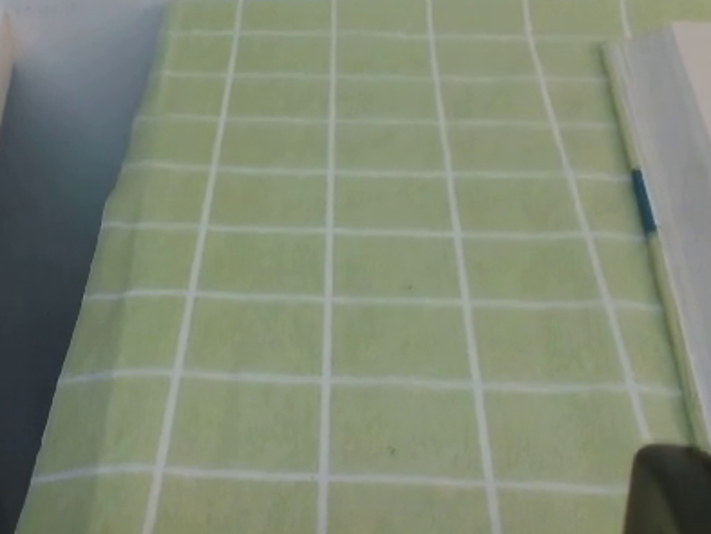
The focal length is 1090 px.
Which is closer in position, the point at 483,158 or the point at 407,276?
the point at 407,276

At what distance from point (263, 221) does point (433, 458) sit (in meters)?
0.135

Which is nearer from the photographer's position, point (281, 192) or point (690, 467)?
point (690, 467)

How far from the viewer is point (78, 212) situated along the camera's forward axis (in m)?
0.651

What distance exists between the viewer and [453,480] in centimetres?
32.6

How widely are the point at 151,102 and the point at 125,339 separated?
0.543ft

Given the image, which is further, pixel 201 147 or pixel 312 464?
pixel 201 147

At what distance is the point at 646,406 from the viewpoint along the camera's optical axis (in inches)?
13.87

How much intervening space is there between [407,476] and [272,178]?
167mm

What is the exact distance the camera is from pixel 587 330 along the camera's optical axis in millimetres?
381

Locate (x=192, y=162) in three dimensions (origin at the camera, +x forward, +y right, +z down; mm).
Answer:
(460, -69, -45)

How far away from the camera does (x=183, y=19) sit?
566 mm

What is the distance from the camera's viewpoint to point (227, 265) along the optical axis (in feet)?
1.327

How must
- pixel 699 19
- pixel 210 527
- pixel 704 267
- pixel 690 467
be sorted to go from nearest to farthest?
1. pixel 690 467
2. pixel 210 527
3. pixel 704 267
4. pixel 699 19

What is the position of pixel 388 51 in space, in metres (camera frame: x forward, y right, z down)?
(0.546, 0.016, -0.108)

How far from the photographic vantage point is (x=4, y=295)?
68.0 centimetres

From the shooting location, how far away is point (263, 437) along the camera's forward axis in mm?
337

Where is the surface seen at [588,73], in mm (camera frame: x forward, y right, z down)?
(531, 111, -93)

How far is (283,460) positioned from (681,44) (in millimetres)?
308

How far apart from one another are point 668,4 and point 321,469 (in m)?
0.370

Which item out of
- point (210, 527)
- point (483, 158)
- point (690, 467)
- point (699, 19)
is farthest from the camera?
point (699, 19)

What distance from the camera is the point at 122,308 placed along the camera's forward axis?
1.257 feet

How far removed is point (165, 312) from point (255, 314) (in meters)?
0.032
